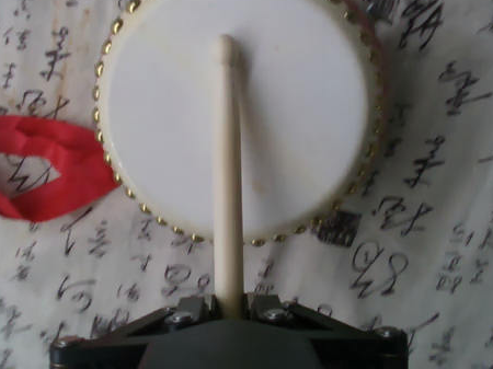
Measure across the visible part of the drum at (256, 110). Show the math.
True size: about 16.2 cm
Opposite edges: (93, 110), (382, 110)
Apparent size = 382 - 93 = 289 px
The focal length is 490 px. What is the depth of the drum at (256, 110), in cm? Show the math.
Depth = focal length * true size / apparent size = 490 * 16.2 / 289 = 27.5 cm
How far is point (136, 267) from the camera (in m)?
0.43
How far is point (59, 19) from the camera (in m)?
0.38
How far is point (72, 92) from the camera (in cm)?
39.7
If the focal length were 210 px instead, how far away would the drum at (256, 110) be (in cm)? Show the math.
Depth = focal length * true size / apparent size = 210 * 16.2 / 289 = 11.8 cm
